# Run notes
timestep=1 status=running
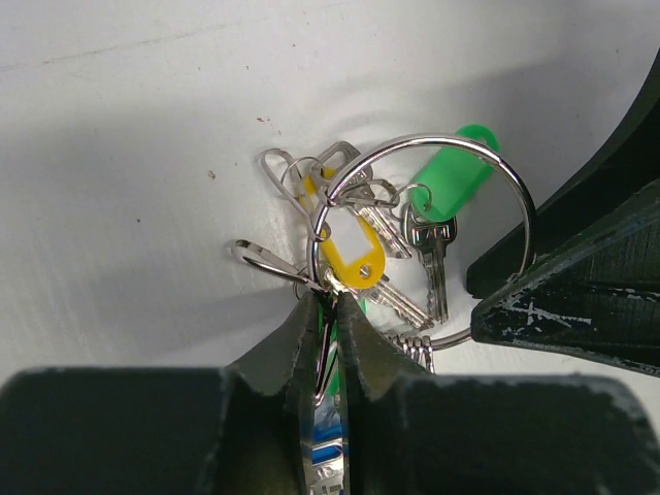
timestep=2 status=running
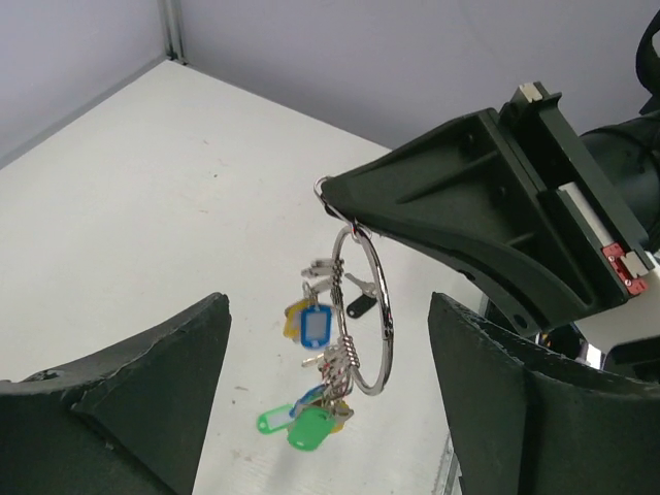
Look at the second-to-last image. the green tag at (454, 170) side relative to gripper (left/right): Right
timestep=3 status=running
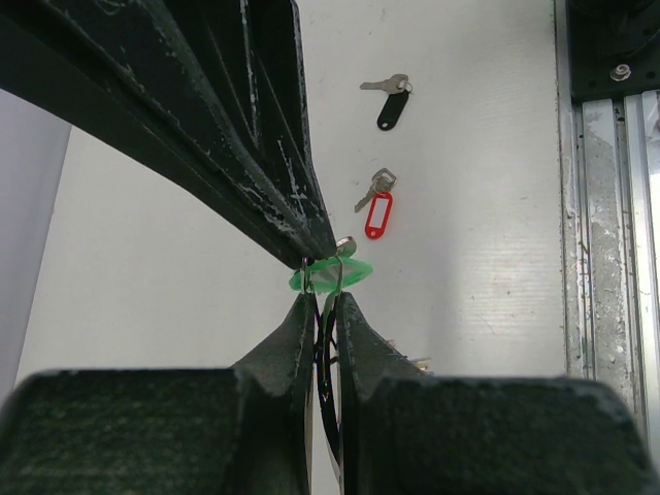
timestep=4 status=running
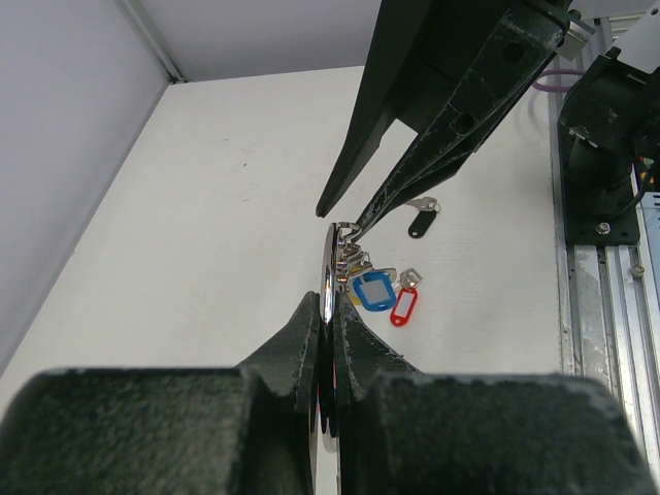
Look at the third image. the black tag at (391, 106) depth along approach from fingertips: 30 cm
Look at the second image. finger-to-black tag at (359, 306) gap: 39 cm
